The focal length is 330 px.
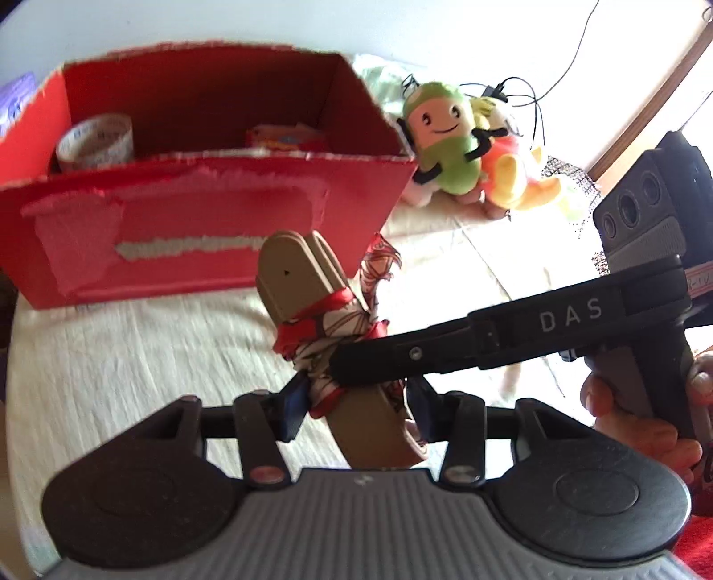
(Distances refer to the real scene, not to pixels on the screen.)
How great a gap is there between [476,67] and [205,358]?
889 millimetres

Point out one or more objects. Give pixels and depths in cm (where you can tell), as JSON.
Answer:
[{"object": "tan folded strap", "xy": [298, 280], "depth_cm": 14.6}, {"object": "tape roll", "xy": [96, 143]}, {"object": "red-and-white scarf", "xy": [329, 325], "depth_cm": 14.1}, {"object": "colourful packet", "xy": [284, 136], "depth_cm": 29.8}, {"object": "red cardboard box", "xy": [200, 249], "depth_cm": 19.3}]

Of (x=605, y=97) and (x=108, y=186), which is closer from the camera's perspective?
(x=108, y=186)

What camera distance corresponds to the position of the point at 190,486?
0.051m

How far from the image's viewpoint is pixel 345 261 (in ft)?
0.864

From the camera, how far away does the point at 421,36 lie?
1.892 ft

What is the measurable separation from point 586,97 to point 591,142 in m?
0.285

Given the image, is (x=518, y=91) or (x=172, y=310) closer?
(x=172, y=310)

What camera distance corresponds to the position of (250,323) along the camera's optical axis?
23.8cm

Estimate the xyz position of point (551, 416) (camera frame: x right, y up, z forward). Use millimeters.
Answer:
(53, -34, 80)

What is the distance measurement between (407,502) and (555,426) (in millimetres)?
50

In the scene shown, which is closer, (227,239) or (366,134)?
(227,239)

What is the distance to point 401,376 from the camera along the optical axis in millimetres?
122

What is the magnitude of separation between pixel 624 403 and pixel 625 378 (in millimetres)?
16

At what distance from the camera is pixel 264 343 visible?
0.768ft

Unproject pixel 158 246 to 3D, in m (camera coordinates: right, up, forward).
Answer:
(-0.129, 0.031, 0.175)

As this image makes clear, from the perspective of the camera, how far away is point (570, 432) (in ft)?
0.233

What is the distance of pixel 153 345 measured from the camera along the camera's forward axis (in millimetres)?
202
